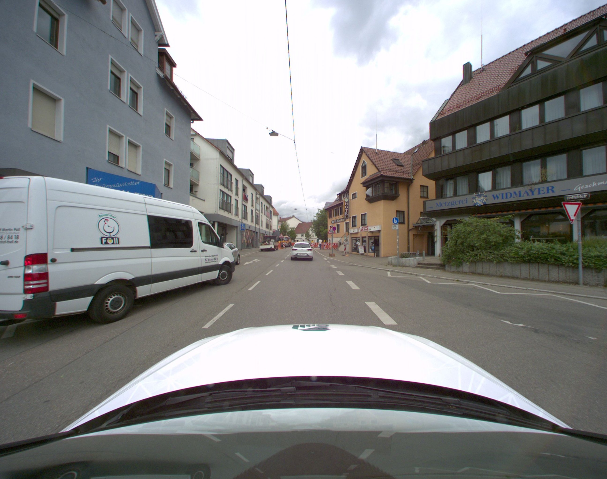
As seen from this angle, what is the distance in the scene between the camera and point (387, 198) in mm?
21811

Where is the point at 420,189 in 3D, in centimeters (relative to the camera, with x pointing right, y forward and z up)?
(1140, 2296, 482)

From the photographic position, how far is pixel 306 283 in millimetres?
7938

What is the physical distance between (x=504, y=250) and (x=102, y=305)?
517 inches

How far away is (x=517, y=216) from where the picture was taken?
12.1 m

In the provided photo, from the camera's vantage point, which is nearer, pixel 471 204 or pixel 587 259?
pixel 587 259

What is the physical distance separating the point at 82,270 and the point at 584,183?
683 inches

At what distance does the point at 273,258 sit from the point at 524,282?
53.2 feet

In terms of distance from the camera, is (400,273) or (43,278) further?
(400,273)

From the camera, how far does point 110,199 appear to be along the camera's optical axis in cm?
448

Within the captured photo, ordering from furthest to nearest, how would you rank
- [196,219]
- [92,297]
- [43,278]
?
[196,219] → [92,297] → [43,278]

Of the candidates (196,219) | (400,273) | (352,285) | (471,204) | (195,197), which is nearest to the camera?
(196,219)

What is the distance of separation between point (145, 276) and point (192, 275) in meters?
1.48

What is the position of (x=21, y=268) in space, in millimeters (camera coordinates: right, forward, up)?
(-4241, 3362, -449)

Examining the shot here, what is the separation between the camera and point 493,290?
7.27 metres

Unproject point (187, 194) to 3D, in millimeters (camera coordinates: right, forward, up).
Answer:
(-8637, 16306, 3101)

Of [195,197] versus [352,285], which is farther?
[195,197]

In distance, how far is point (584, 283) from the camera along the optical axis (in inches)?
311

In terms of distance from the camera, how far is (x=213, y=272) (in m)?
7.32

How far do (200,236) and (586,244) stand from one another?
44.8 feet

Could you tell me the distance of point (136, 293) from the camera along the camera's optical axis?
16.3 feet

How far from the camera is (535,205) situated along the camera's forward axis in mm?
11444

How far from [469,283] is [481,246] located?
8.41 feet
